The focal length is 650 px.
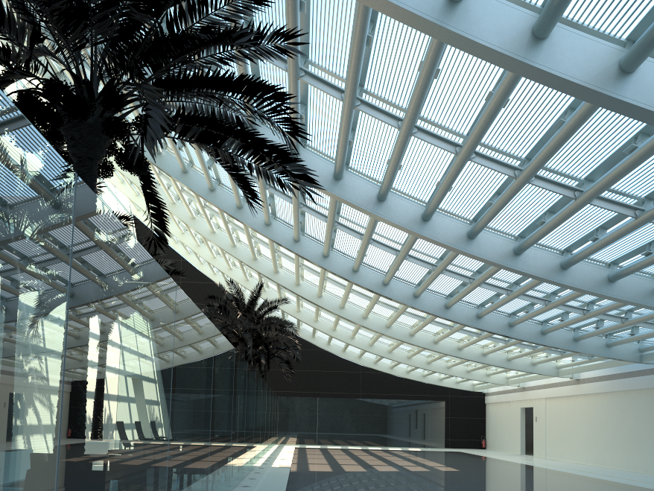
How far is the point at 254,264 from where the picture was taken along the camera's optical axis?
25.1 meters

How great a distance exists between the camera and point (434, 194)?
38.9 ft

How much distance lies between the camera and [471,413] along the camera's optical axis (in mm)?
36337

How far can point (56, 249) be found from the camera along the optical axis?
329 centimetres

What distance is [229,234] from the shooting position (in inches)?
931

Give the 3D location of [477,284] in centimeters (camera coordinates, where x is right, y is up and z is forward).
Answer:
(358, -93, 1563)

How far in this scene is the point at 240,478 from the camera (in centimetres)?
1314

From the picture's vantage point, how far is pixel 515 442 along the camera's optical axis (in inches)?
1220

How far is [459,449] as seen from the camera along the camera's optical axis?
34378 mm

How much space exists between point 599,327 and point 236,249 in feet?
44.4

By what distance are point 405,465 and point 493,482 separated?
19.3 ft

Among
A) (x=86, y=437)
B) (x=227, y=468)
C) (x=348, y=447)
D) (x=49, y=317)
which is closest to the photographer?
(x=49, y=317)

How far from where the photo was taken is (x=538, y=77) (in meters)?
7.21

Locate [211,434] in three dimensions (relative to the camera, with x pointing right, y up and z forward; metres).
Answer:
(-1.62, -2.61, 8.77)

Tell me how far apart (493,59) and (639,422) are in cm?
1677

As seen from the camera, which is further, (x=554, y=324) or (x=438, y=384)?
(x=438, y=384)

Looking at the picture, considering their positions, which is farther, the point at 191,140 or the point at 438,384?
the point at 438,384

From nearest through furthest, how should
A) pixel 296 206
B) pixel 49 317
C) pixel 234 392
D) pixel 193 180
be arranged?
pixel 49 317, pixel 234 392, pixel 296 206, pixel 193 180

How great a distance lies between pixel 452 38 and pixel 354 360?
30.3 meters

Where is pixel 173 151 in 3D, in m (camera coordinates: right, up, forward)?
(-4.16, 2.48, 18.18)

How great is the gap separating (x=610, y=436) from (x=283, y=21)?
18373 mm

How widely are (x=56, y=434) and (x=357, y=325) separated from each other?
78.8 feet

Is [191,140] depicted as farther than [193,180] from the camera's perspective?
No
